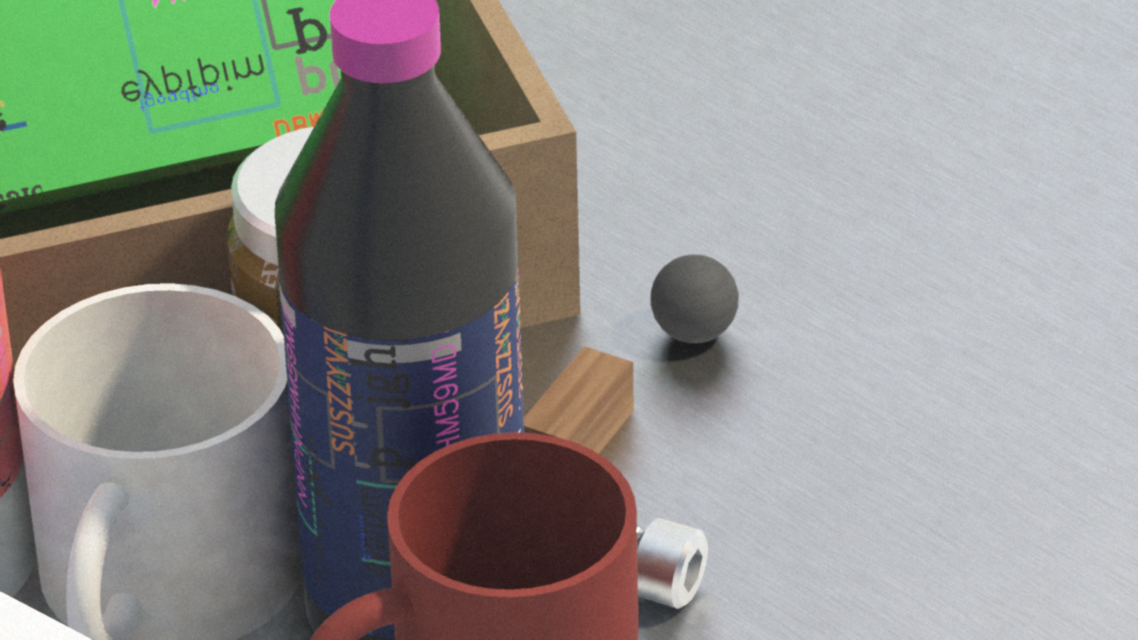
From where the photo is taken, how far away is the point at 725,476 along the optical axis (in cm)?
132.2

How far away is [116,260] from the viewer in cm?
131.1

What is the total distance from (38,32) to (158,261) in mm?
99

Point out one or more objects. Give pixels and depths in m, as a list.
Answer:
- mug (166, 509): 1.227 m
- bottle (389, 293): 1.162 m

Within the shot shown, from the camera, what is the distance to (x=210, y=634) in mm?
1261

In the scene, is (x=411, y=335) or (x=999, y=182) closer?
(x=411, y=335)

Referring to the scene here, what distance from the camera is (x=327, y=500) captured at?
4.006 ft

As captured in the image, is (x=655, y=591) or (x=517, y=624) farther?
(x=655, y=591)

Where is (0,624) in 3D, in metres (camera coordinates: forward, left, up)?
(0.645, 0.088, -0.047)

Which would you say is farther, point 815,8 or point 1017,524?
point 815,8

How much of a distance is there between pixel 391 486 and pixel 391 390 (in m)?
0.036

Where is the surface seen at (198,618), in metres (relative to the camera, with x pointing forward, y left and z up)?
(1.256, 0.111, -0.090)

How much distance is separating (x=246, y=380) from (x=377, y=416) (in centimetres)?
10.7

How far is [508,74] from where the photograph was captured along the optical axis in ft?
4.506

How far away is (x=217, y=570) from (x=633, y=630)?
5.47 inches

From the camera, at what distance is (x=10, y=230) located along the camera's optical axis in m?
1.425

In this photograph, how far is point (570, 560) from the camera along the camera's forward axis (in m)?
1.218

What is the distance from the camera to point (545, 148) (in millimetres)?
1341
